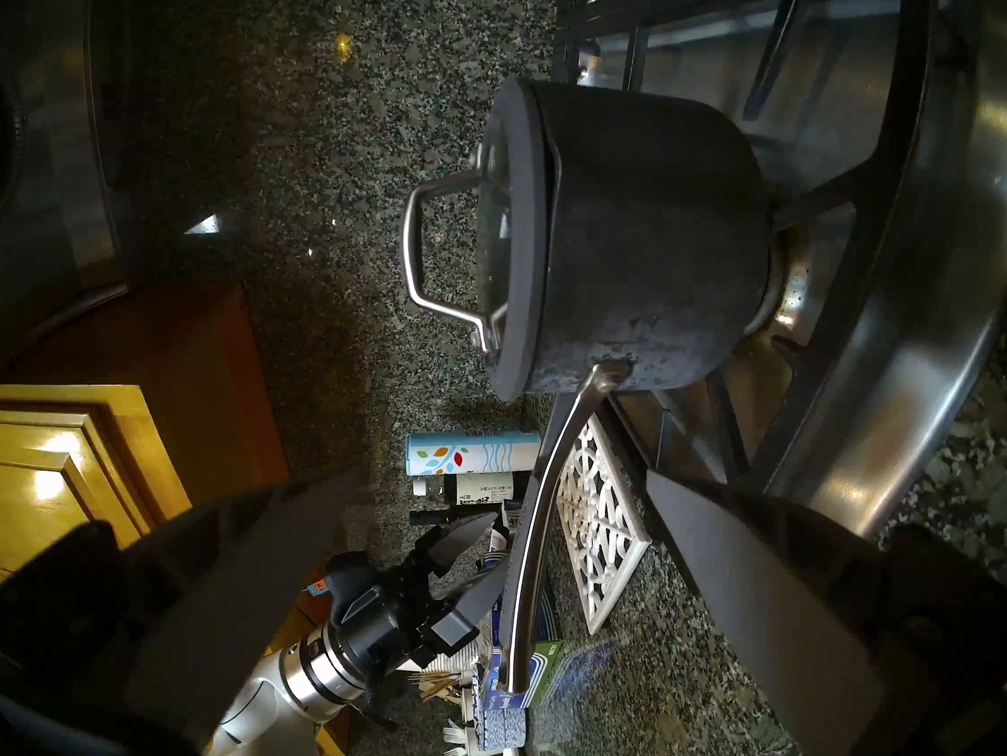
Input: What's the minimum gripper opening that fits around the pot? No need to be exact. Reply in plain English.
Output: The true width of the pot is 16 cm.
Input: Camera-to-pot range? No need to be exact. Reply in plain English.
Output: The scene depth at the pot is 15 cm.
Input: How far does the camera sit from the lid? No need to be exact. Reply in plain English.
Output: Measured from the camera, the lid is 15 cm away.
